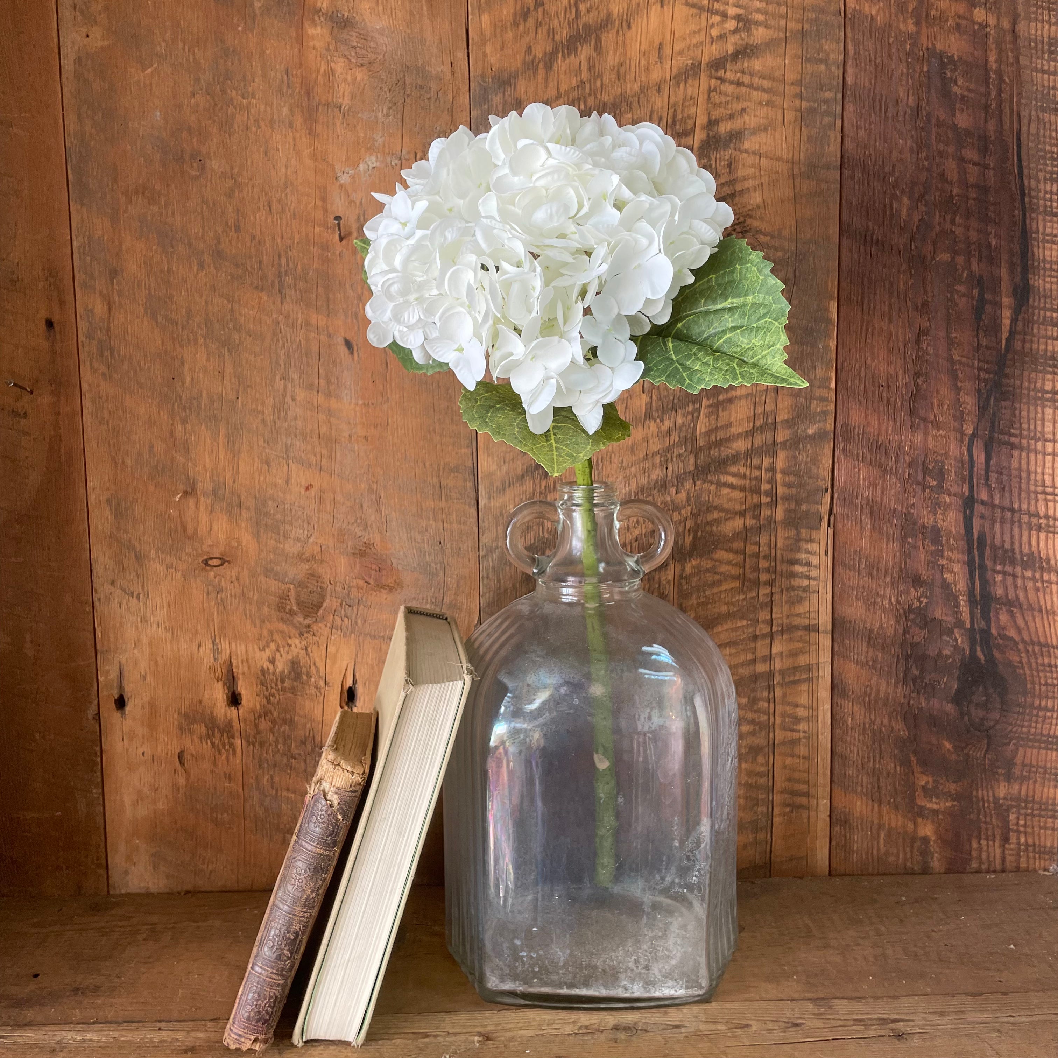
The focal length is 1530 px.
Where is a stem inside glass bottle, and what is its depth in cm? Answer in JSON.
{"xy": [599, 694], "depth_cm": 89.2}
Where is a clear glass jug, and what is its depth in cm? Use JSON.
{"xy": [592, 780], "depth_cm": 89.9}
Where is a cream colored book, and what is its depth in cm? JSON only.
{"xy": [388, 822], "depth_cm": 85.8}
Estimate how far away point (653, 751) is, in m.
0.899
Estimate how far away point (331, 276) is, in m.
0.992
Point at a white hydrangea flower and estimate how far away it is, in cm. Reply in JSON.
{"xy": [542, 255], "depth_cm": 79.8}
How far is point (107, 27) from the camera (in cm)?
97.1
